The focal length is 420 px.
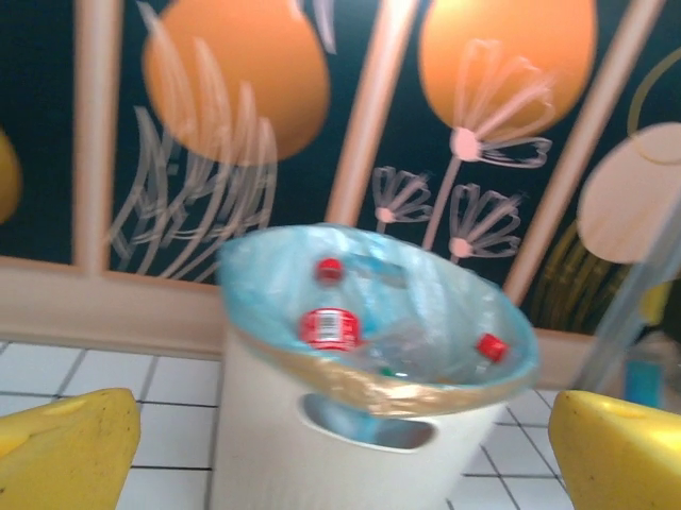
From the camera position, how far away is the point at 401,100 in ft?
1.940

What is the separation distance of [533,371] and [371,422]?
0.126 metres

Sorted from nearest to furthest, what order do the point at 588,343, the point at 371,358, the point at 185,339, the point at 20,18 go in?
the point at 371,358
the point at 20,18
the point at 185,339
the point at 588,343

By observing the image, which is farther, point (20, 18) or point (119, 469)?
point (20, 18)

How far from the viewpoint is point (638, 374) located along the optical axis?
315 mm

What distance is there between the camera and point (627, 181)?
710 millimetres

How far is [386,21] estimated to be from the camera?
54.6 centimetres

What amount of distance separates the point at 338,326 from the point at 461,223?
1.245 ft

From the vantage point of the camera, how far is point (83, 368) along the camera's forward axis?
0.586m

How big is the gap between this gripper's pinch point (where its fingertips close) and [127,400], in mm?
47

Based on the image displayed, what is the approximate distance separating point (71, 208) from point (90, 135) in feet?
0.355

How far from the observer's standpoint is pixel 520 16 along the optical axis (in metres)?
0.570

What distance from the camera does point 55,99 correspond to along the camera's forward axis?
0.519 m

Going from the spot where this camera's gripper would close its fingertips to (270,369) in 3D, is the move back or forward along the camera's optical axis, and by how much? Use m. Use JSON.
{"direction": "forward", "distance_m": 0.164}

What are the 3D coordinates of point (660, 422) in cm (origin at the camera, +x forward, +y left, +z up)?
(7.4, -5.7, -2.9)

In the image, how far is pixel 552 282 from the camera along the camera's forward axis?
77.5cm

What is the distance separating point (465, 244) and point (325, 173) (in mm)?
270

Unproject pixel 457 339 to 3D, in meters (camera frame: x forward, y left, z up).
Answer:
(0.431, -0.122, -0.084)

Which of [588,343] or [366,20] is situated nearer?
[366,20]

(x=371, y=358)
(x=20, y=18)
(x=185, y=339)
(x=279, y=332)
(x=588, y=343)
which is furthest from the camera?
(x=588, y=343)

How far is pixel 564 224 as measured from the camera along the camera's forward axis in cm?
72.6

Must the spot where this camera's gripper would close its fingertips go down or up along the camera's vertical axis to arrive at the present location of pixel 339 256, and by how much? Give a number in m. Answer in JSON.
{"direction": "up", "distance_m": 0.035}

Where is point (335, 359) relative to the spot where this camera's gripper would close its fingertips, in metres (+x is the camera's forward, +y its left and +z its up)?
(0.153, 0.003, -0.026)

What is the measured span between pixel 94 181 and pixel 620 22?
772 millimetres

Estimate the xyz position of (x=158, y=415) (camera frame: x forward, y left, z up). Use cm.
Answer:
(54.4, 23.5, -20.7)

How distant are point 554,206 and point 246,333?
0.627 metres

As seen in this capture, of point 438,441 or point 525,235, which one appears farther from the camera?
point 525,235
